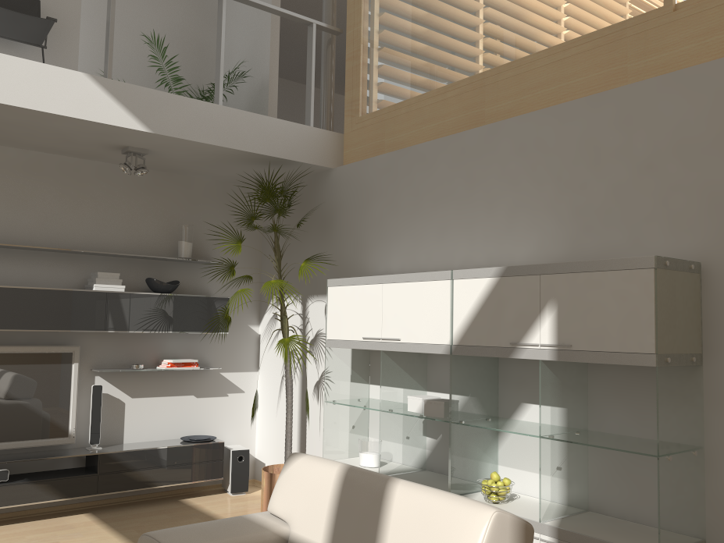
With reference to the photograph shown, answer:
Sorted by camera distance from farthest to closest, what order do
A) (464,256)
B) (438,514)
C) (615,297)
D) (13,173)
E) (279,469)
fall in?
(279,469) → (13,173) → (464,256) → (615,297) → (438,514)

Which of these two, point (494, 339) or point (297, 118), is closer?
point (494, 339)

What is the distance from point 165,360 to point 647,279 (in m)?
3.94

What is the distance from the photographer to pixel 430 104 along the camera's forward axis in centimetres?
488

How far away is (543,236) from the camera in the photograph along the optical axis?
3.92 metres

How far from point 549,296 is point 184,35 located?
539 centimetres

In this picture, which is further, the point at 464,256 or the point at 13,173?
the point at 13,173

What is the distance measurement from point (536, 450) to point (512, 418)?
0.76 feet

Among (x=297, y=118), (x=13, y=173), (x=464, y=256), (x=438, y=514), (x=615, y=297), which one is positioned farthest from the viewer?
(x=297, y=118)

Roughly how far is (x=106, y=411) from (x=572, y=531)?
375cm

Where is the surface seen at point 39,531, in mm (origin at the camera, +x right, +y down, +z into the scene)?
(-2184, 1764, 4693)

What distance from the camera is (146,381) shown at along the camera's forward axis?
5.67 metres

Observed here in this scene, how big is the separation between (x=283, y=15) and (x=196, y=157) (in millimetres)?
1329

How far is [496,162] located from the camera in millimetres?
4233

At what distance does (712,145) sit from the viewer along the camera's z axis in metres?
3.20

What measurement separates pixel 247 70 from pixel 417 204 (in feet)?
10.2

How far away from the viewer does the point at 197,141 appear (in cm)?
486

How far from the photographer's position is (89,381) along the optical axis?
5390mm

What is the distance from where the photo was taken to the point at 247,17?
7029mm

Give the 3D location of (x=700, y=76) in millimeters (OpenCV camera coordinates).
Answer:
(1600, -925, 3272)

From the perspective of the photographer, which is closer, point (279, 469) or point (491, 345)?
point (491, 345)

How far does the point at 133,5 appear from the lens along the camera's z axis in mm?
6900

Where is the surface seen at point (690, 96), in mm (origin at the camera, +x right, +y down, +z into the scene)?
(1569, -837, 3302)
